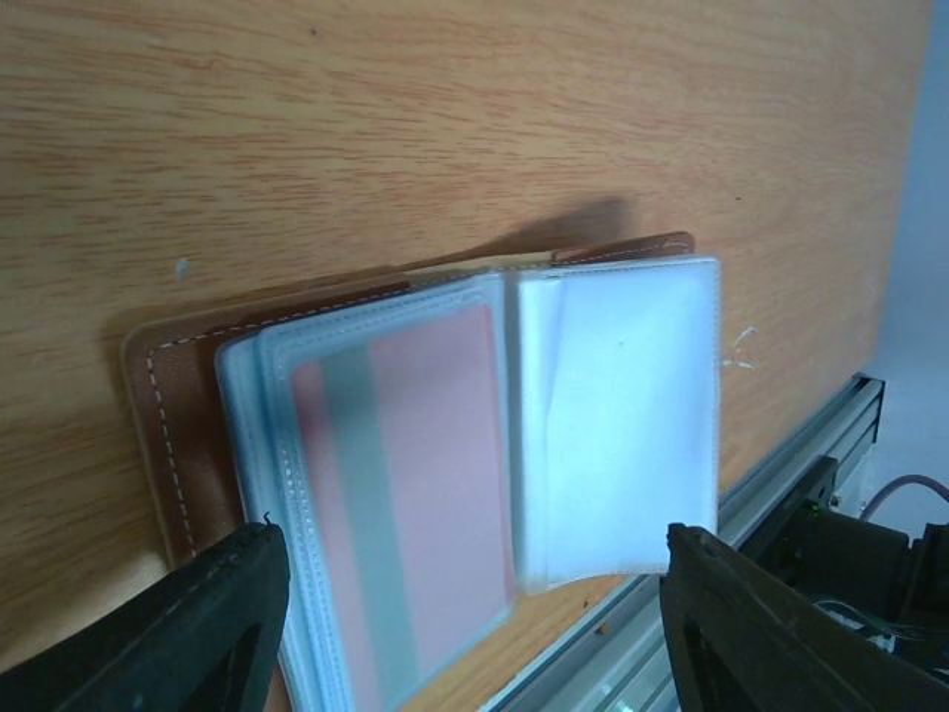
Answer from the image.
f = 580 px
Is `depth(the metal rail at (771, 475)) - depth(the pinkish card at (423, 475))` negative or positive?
Positive.

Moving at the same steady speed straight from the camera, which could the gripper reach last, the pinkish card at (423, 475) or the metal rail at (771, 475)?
The metal rail.

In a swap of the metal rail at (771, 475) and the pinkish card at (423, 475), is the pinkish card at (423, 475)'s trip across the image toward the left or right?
Right.

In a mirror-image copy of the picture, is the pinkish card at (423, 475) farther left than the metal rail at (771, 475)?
No.

